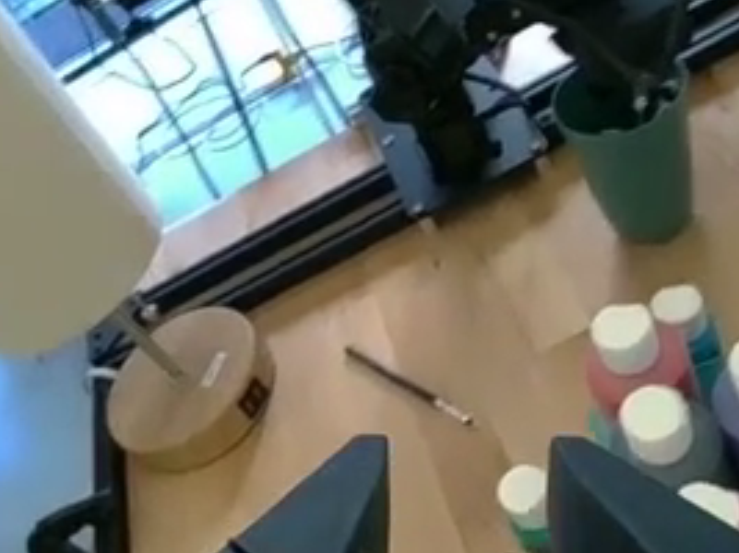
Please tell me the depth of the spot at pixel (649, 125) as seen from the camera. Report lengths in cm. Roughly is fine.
56 cm
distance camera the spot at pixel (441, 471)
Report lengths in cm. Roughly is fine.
59 cm
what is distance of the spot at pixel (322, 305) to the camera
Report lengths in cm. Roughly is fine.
76 cm
